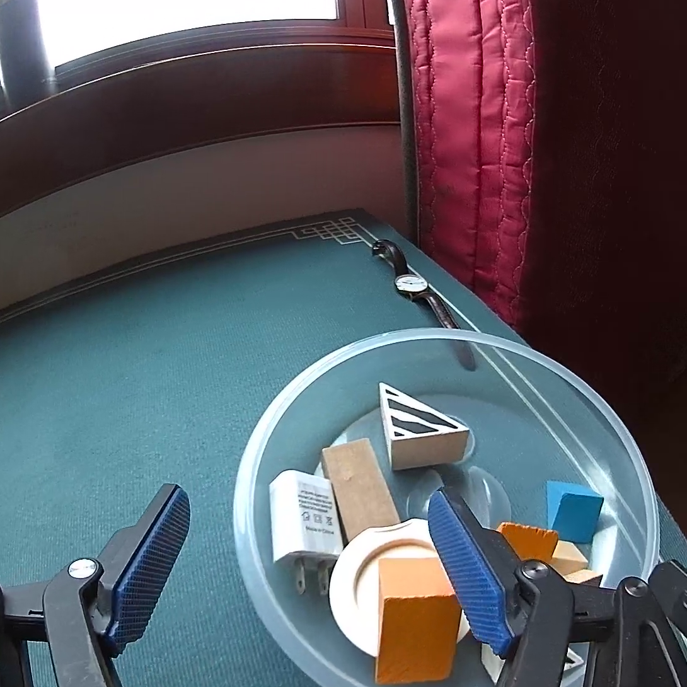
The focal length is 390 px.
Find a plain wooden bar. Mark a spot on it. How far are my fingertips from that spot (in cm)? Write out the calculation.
Where the fingertips would meet: at (305, 487), depth ≈ 13.1 cm
Plain wooden bar: at (360, 486), depth ≈ 19.4 cm
Ahead = object depth - fingertip depth = 19.4 - 13.1 = 6.3 cm
Right of the fingertips ≈ 2.8 cm
Down from the fingertips ≈ 1.7 cm
Total distance = √(ahead² + right² + down²) = √(6.3² + 2.8² + 1.7²) = 7.1 cm
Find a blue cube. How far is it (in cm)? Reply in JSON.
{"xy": [574, 508], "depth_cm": 16.7}
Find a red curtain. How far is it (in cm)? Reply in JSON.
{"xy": [558, 149], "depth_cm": 21.1}
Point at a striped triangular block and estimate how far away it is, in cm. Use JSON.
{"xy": [423, 429], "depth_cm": 19.7}
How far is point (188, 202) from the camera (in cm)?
41.1
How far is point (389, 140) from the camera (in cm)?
43.0
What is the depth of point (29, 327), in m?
0.353
